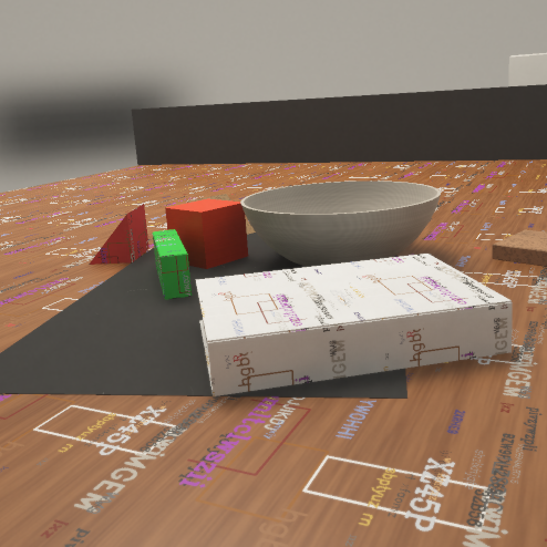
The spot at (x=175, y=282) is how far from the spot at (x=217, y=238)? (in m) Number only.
0.10
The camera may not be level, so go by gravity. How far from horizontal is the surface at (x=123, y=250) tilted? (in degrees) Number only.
90
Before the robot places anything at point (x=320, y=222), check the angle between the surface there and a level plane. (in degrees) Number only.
73
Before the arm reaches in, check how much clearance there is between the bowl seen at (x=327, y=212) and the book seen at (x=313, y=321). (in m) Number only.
0.04
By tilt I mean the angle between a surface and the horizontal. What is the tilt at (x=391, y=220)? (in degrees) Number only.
70
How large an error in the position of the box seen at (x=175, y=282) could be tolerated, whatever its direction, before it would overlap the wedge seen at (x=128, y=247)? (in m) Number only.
0.04
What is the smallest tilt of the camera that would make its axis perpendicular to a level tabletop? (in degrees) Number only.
74
